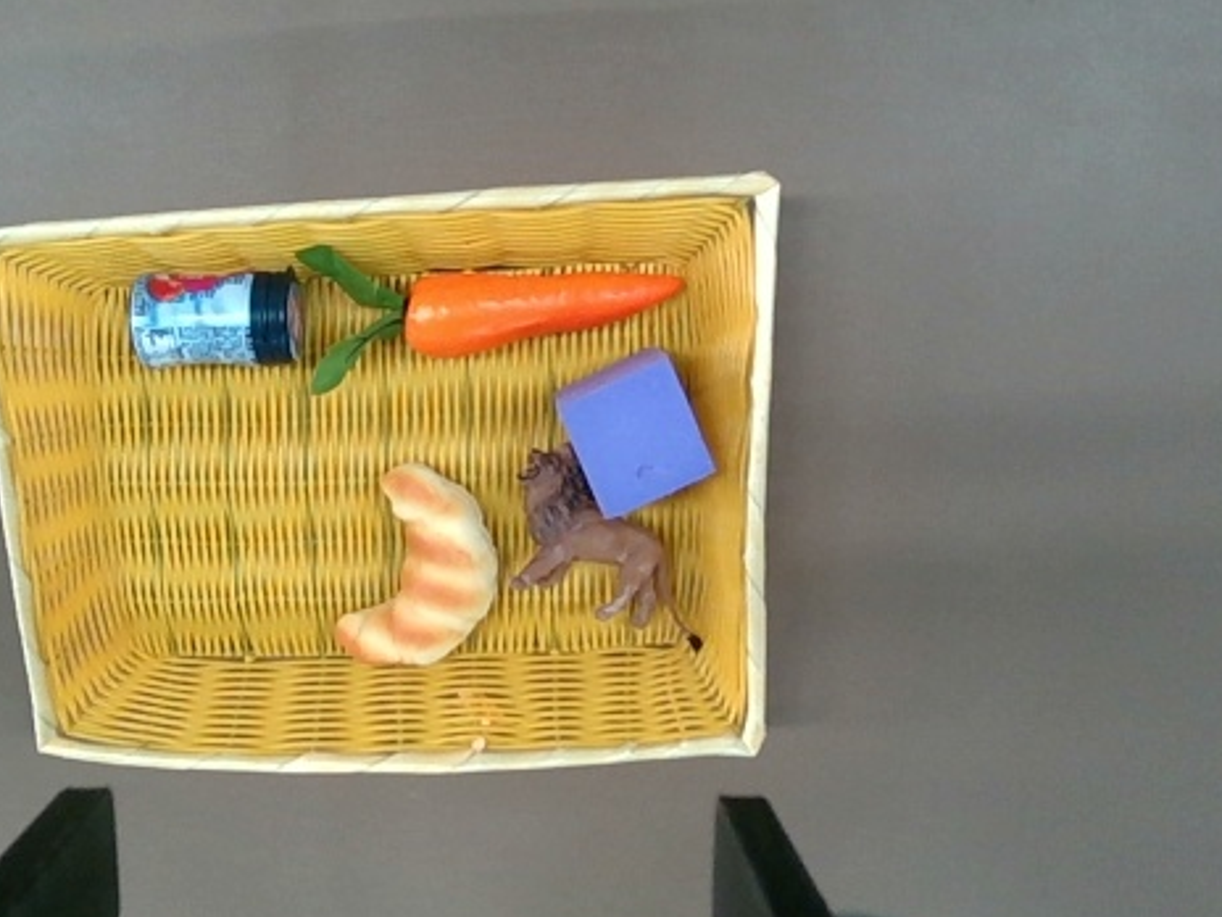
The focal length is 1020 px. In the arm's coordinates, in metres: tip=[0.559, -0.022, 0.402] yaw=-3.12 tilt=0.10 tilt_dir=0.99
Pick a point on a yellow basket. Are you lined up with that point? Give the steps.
Yellow basket: pixel (385, 744)
Spot straight below the gripper: (506, 414)
Error right in the image ≈ -0.065 m
Error up in the image ≈ -0.171 m
Image right, in the arm's axes = (cos(yaw), sin(yaw)) = (cos(-3.12), sin(-3.12)) = (-1.000, -0.022)
Image up, in the arm's axes = (-sin(yaw), cos(yaw)) = (0.022, -1.000)
Move = error right · image right + error up · image up = -0.065 · (-1.000, -0.022) + (-0.171) · (0.022, -1.000) = (0.061, 0.172) m
Goal = tip + move = (0.559, -0.022) + (0.061, 0.172) = (0.620, 0.150) m
Distance to move = √(0.061² + 0.172²) = 0.182 m
Lined up (within 0.02 m)? 0.182 ≥ 0.02, so no
